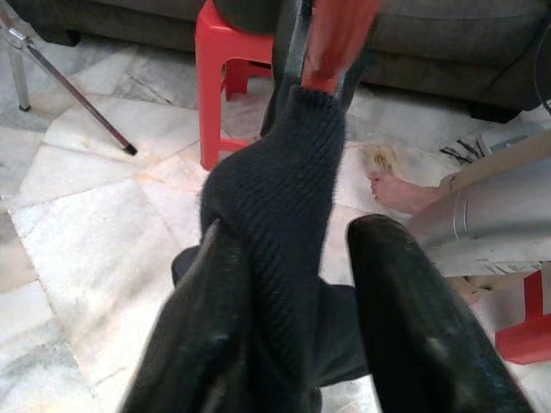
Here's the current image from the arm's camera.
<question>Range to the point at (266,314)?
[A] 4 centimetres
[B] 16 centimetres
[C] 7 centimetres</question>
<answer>C</answer>
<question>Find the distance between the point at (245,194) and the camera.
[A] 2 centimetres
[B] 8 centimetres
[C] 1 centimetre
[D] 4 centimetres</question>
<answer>B</answer>
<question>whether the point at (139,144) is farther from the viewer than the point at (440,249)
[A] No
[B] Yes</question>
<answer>B</answer>
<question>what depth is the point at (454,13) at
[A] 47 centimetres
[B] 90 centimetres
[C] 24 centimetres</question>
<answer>B</answer>
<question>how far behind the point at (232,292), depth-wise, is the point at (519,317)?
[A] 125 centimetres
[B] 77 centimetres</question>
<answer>B</answer>
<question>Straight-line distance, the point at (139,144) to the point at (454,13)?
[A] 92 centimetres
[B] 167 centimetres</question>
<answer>A</answer>
